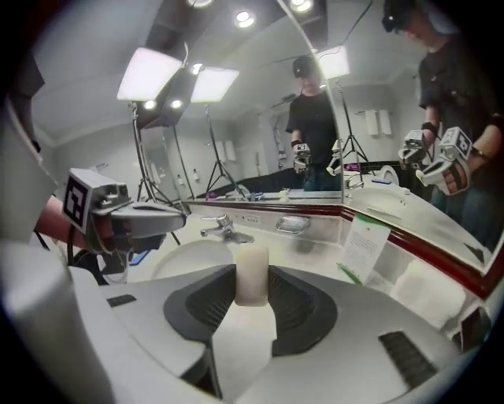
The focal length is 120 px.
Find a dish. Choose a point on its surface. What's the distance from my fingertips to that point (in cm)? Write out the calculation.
Where the fingertips would meet: pixel (246, 260), depth ≈ 10.7 cm
Dish: pixel (294, 224), depth ≈ 36.0 cm
Ahead = object depth − fingertip depth = 36.0 − 10.7 = 25.3 cm
Right of the fingertips ≈ 13.4 cm
Down from the fingertips ≈ 1.1 cm
Straight-line distance = √(ahead² + right² + down²) = √(25.3² + 13.4² + 1.1²) = 28.7 cm
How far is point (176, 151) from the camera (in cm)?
142.6
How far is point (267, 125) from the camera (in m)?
1.990
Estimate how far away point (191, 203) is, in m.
1.029
